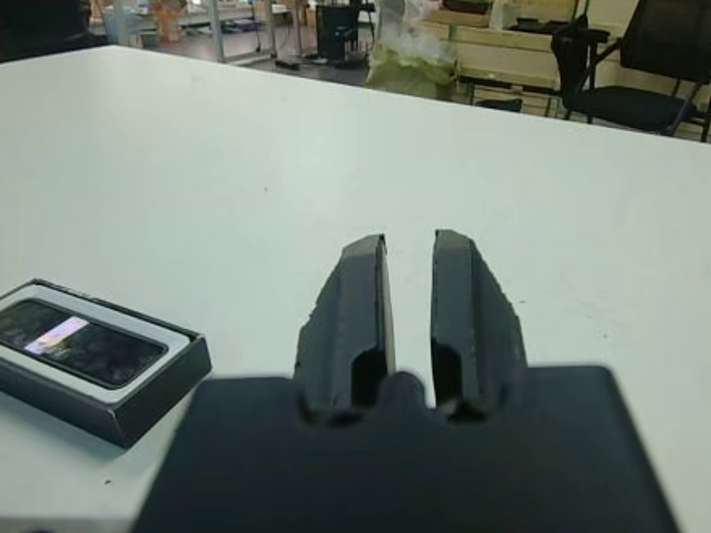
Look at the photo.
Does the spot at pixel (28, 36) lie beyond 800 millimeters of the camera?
yes
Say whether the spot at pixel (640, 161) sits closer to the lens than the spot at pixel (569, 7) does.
yes
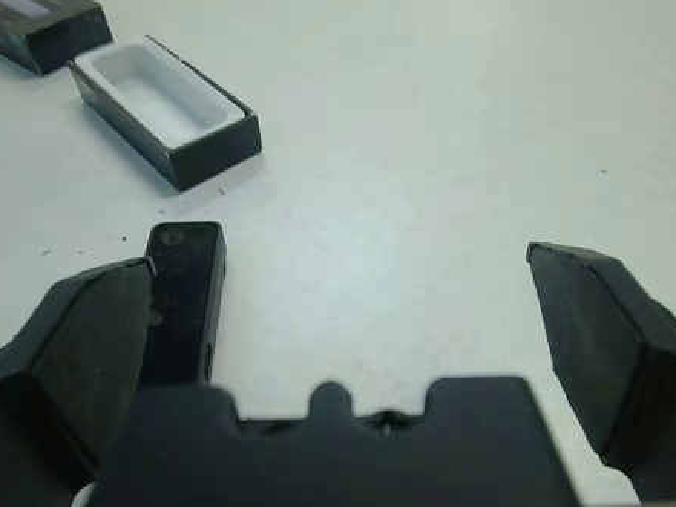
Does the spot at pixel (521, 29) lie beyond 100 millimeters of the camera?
yes
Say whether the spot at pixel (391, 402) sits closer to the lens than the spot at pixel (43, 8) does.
yes
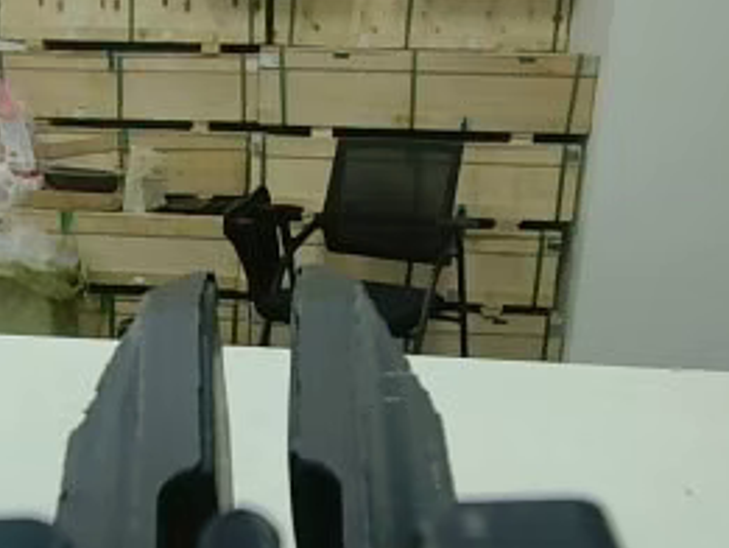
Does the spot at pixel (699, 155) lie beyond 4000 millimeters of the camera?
no
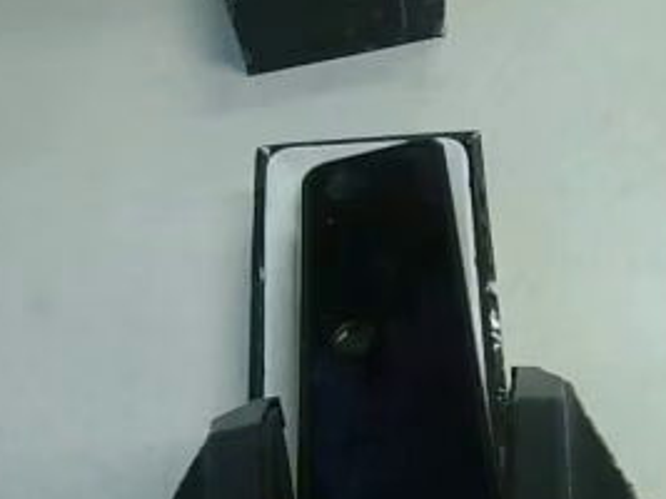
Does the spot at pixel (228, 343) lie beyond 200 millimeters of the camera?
no
